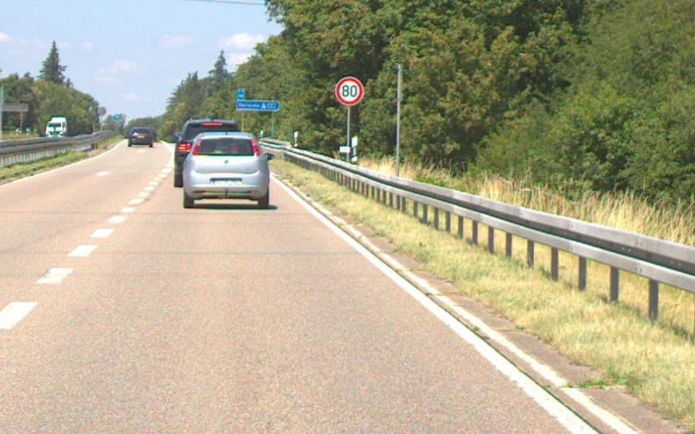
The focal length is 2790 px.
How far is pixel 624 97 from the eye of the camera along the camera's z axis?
158 ft

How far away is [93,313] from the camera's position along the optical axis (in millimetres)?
22827

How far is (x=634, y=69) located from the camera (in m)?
48.9

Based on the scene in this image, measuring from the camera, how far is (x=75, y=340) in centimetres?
1984

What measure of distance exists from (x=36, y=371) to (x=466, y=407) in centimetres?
321

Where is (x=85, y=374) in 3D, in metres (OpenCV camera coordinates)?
(-1.63, 0.98, 17.37)

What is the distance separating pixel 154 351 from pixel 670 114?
89.5 feet

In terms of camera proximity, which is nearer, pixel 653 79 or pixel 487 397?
pixel 487 397

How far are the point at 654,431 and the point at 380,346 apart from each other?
5.51 m

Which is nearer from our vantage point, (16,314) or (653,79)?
(16,314)

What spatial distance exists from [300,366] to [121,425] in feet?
12.4

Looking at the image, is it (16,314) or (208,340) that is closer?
(208,340)

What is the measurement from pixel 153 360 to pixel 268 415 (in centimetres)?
341

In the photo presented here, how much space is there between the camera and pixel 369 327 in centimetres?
2175

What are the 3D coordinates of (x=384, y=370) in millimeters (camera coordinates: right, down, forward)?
(234, 978, 17957)

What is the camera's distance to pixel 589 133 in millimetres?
45980

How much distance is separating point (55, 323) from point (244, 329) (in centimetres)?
163

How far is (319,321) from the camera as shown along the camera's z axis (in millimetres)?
22204

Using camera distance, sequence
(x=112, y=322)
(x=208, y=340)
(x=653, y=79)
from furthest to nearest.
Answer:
(x=653, y=79), (x=112, y=322), (x=208, y=340)

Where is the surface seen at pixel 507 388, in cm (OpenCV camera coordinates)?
(97, 102, 1689)

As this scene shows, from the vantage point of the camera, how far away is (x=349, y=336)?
20.7 meters

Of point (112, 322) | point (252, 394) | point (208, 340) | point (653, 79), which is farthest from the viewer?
point (653, 79)

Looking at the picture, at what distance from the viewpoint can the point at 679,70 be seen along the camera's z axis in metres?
48.2
